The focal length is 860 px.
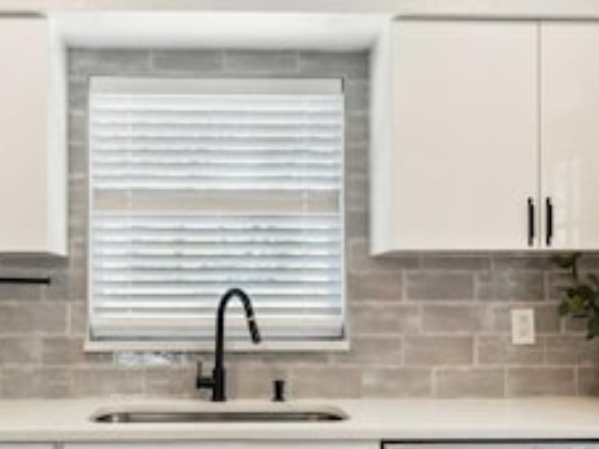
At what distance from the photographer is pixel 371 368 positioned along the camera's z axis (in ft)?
9.64

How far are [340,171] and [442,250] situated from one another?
0.54 m

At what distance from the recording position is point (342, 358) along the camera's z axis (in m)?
2.93

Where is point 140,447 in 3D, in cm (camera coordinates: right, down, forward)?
(-42, 58, 217)

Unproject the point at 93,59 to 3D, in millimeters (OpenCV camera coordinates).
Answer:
(-709, -557, 2939)

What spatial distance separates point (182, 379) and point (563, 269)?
1335 mm

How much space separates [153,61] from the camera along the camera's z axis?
2964 millimetres

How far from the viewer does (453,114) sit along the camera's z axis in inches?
106

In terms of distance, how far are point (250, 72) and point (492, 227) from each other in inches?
38.9

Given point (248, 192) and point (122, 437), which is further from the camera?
point (248, 192)

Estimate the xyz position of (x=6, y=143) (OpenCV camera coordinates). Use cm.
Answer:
(-88, -24, 253)

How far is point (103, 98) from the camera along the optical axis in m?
2.95

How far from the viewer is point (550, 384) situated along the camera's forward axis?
297 cm

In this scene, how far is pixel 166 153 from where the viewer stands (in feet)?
9.76

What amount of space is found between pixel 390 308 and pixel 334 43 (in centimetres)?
91

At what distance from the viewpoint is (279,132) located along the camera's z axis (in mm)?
3031

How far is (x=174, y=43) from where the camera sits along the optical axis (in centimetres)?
290

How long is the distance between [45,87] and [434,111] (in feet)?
3.86

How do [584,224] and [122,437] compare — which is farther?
[584,224]

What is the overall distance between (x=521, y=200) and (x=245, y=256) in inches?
36.6

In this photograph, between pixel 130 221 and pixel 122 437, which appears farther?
pixel 130 221
